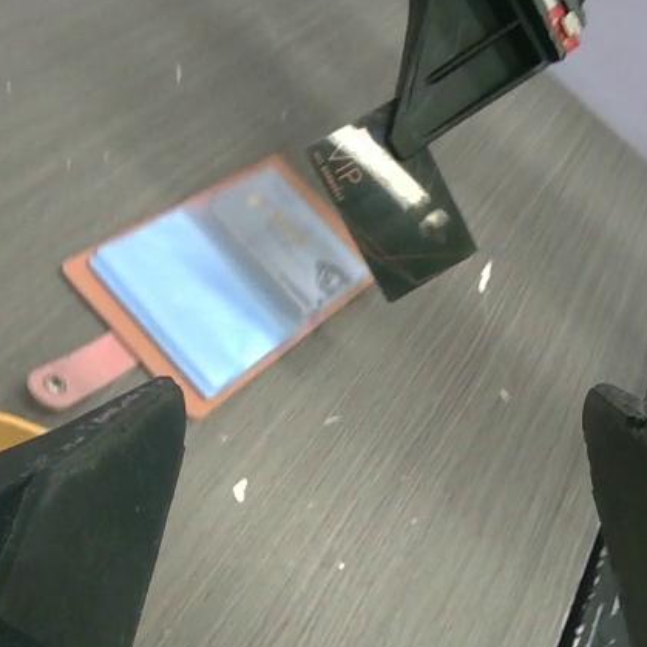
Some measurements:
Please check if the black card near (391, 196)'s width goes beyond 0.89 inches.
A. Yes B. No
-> A
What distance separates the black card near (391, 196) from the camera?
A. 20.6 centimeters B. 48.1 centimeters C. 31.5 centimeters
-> C
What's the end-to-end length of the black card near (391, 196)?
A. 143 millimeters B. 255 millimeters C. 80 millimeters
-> C
